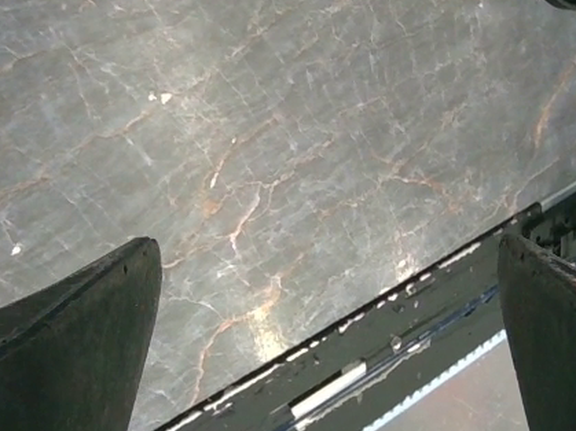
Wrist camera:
camera range to the spot at pixel x=538, y=124:
48.4 cm
the spot at pixel x=432, y=341 distance to camera:
51.5 cm
the spot at pixel x=331, y=80 or the spot at pixel x=474, y=176 farther away:
the spot at pixel x=474, y=176
the spot at pixel x=340, y=170 distance from lens:
40.2 cm
depth order the spot at pixel x=266, y=146 vs the spot at pixel x=419, y=139 - farther:
the spot at pixel x=419, y=139
